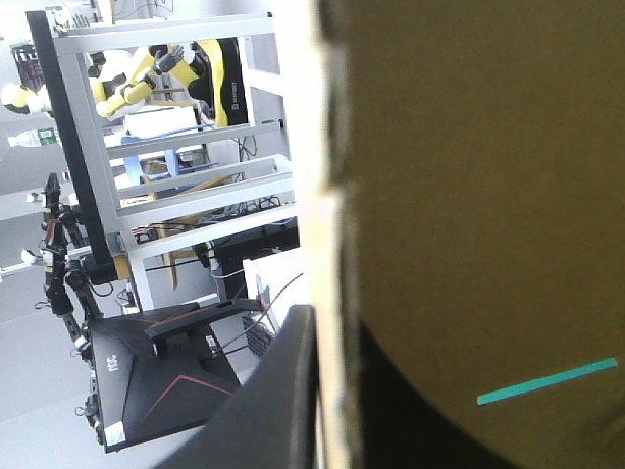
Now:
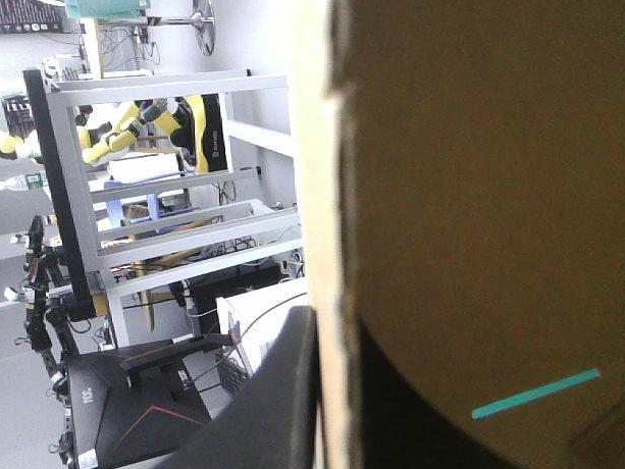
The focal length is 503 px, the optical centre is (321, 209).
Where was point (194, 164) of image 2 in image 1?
[212, 118]
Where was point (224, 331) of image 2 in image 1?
[252, 296]
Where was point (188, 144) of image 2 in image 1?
[206, 96]
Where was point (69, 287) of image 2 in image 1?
[89, 248]
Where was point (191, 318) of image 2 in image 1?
[216, 279]
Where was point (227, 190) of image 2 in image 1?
[248, 145]
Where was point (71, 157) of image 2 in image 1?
[84, 110]
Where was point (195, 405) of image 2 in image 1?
[224, 373]
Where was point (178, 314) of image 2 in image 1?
[203, 274]
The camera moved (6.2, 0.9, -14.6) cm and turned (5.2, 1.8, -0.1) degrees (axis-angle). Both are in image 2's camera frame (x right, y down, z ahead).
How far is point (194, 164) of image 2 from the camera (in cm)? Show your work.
Same point in image 1: (212, 118)
Lens distortion: small
With the camera's turn undone = (212, 118) rotated by (-5.2, -1.8, 0.1) degrees = (197, 164)
Parallax in x = 197 - 194 = 3 px, too small to triangulate
Depth by eye ≈ 344.5 cm
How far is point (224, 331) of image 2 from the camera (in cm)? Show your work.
Same point in image 1: (252, 296)
Lens distortion: small
With the camera's turn undone = (252, 296) rotated by (-5.2, -1.8, 0.1) degrees = (234, 344)
Parallax in y = 344 - 331 = 13 px
Pixels from centre = 344 - 209 = 135 px
Depth = (focal length × move down - pixels from centre × move ahead) / parallax = (503 × 0.9 - 135 × (-14.6)) / 13 = (452.7 - (-1971)) / 13 = 2423.7 / 13 = 186.4 cm
